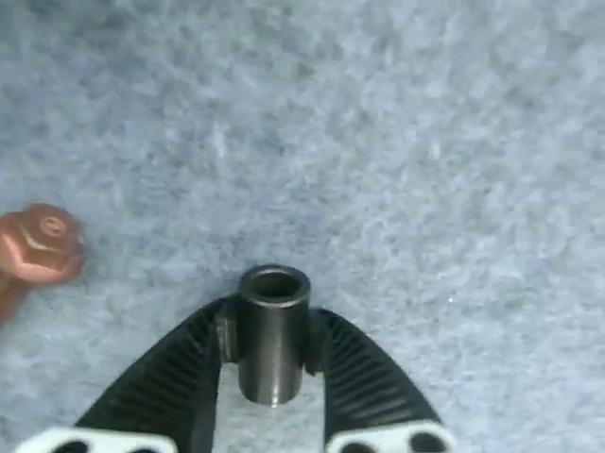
Given 4.5cm, is the dark sleeve at <273, 303> nearer the camera than that? (yes/no)

no

Given 10cm, is the spot at <112, 409> nearer the camera than that? (yes/no)

yes

Given 7cm, is the spot at <43, 384> nearer the camera than that? (yes/no)

no

Given 4cm, is the spot at <204, 190> nearer the camera than that? (yes/no)

no

Given 20cm, is the spot at <147, 192> nearer the camera than that? (yes/no)

yes

Given 6cm, is the spot at <551, 228> nearer the camera than that? (yes/no)

no

Which sits further from the lens, the spot at <436, 334> or the spot at <325, 24>?

The farther one is the spot at <436, 334>.

How far is the dark sleeve at <273, 303> to the spot at <147, 192> in cm?

It comes to 3.6cm.

